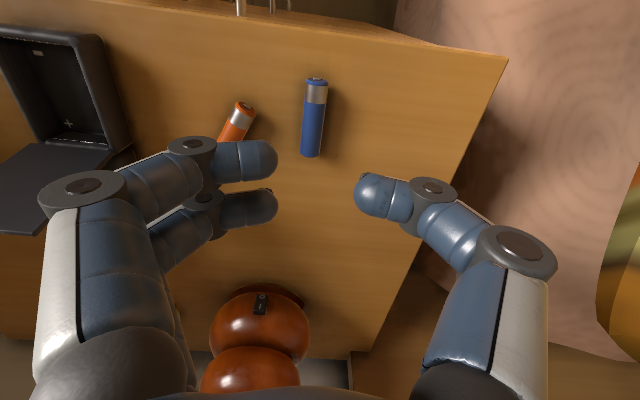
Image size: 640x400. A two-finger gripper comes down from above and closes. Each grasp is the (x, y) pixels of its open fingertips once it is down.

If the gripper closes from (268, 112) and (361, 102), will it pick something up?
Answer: Yes

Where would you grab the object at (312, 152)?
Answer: [[285, 113], [340, 120]]

